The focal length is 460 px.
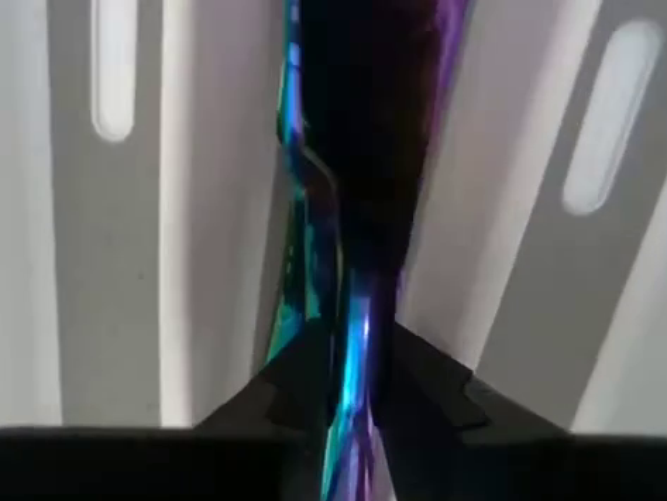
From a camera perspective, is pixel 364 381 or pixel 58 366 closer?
pixel 364 381

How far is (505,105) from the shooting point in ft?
0.37

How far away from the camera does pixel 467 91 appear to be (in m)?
0.11

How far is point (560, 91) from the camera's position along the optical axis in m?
0.11

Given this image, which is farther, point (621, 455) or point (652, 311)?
point (652, 311)

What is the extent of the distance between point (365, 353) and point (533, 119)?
7.0cm

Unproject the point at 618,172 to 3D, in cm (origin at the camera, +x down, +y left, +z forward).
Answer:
(-1.9, -7.0, 11.6)

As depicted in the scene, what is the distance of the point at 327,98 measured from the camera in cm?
10.1

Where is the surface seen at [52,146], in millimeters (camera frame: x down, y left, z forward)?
(-27, 72, 113)

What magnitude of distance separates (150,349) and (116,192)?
0.05 meters

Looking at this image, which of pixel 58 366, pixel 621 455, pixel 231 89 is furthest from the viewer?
pixel 58 366

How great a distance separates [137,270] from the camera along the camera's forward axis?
12.0 centimetres

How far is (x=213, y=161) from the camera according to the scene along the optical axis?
4.46 inches

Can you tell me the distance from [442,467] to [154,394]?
0.10 m

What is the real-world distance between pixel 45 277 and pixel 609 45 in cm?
15.3

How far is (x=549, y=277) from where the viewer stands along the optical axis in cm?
12.4

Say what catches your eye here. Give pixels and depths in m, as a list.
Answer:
- narrow stretch (350,343): 0.095 m

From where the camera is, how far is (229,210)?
115 mm
